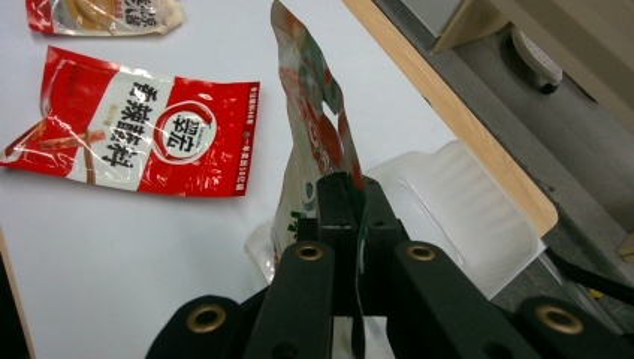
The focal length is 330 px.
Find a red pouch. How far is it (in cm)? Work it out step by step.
Location: (139, 130)
Edge pixels: (43, 110), (252, 146)
Size in pixels = sqrt((252 - 43)^2 + (146 - 110)^2) = 212 px
True size ≈ 19.9 cm
Depth = focal length * true size / size in pixels = 330 * 19.9 / 212 = 31.0 cm
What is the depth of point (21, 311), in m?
0.243
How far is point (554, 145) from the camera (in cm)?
146.2
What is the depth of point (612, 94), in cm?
109.8
